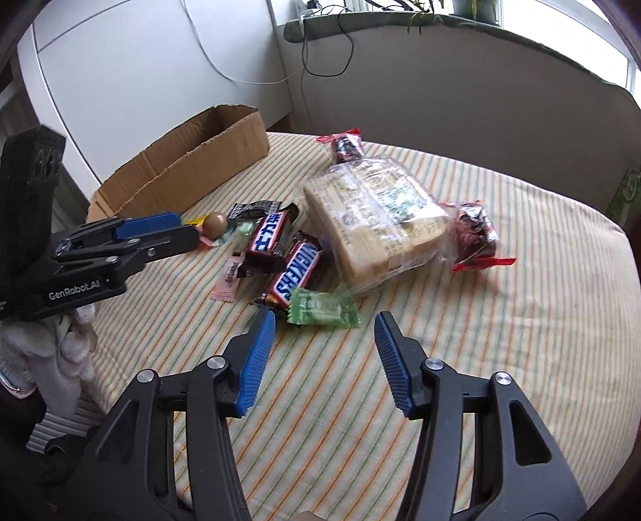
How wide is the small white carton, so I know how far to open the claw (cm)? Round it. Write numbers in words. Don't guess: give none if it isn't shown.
none
Point to a green candy. Don't guess: give none if it isn't shown.
[324, 308]
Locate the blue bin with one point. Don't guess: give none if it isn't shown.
none
